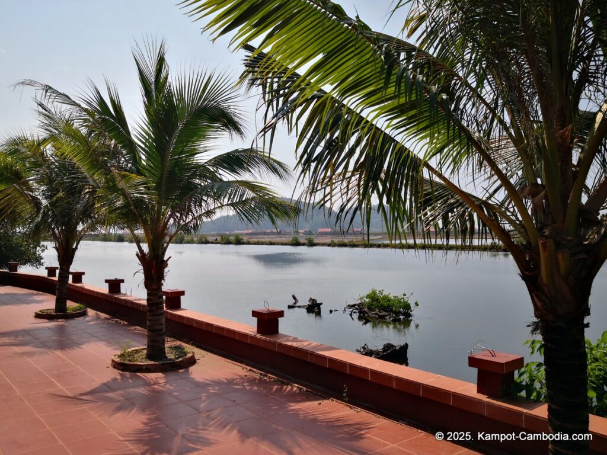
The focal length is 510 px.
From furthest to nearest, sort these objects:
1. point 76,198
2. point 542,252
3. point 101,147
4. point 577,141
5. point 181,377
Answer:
point 76,198 → point 101,147 → point 181,377 → point 577,141 → point 542,252

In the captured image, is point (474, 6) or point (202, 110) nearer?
point (474, 6)

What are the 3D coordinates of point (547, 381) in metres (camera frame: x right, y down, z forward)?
(1.34, 0.84, 2.77)

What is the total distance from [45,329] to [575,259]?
9.03 m

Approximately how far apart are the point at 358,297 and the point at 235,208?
1731 centimetres

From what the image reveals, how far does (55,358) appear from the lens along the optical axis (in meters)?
6.95

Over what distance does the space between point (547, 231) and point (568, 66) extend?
3.21ft

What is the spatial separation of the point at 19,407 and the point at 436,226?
429 cm

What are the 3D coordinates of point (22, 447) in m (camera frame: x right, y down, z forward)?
(-2.21, 1.73, 3.97)

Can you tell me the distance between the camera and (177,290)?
8766mm

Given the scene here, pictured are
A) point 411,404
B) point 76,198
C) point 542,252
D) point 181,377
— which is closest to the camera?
point 542,252

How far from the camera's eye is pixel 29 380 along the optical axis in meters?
5.88

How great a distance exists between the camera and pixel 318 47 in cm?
276

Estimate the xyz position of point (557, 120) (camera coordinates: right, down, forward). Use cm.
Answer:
(140, -59, 278)

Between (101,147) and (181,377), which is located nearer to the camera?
(181,377)

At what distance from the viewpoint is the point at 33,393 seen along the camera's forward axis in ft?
17.6

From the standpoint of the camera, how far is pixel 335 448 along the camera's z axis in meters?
3.99

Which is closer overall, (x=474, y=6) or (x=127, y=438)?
(x=474, y=6)

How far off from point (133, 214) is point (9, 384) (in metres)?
2.39

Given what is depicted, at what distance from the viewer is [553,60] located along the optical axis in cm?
275

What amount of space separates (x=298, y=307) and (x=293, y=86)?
20146 millimetres

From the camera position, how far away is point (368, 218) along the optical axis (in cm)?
316

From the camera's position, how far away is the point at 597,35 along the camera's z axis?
295 cm
